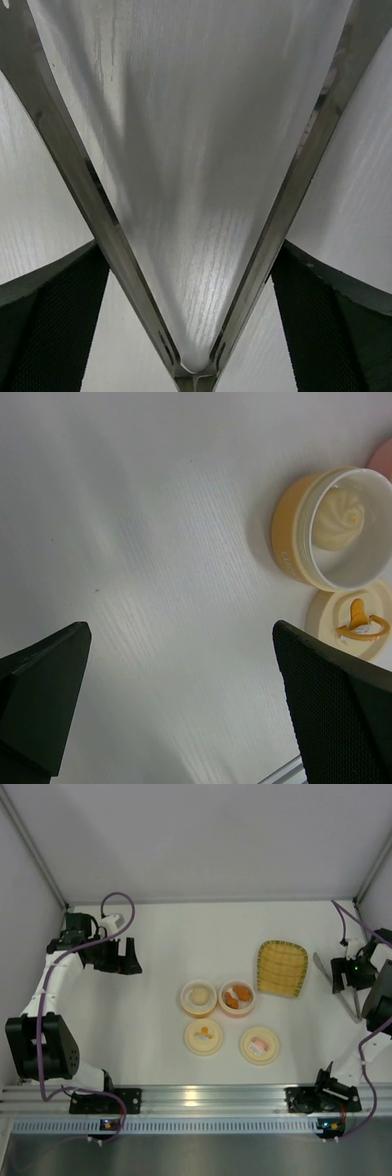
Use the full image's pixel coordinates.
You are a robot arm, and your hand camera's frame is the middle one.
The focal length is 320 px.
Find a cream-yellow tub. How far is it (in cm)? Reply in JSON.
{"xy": [291, 530], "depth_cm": 28.4}
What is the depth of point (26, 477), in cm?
24.1
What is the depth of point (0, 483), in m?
0.236
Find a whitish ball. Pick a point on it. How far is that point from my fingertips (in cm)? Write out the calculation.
Where the fingertips would meet: at (178, 630), depth ≈ 14.9 cm
Whitish ball: at (340, 519), depth ≈ 28.9 cm
Forward = object depth - fingertip depth = 28.9 - 14.9 = 14.0 cm
Right of the fingertips ≈ 14.9 cm
Down from the fingertips ≈ -8.3 cm
Distance = √(forward² + right² + down²) = √(14.0² + 14.9² + (-8.3)²) = 22.1 cm
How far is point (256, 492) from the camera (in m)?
0.305
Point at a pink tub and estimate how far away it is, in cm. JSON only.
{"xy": [388, 458], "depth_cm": 32.1}
